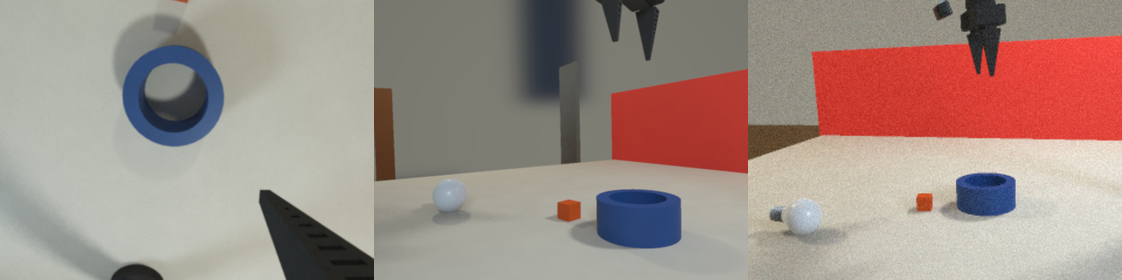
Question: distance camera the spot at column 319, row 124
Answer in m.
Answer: 0.353 metres

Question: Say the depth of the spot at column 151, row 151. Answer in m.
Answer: 0.369 metres

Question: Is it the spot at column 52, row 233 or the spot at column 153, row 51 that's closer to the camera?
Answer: The spot at column 153, row 51

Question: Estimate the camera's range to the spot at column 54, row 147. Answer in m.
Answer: 0.368 metres

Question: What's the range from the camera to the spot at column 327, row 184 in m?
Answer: 0.384 metres

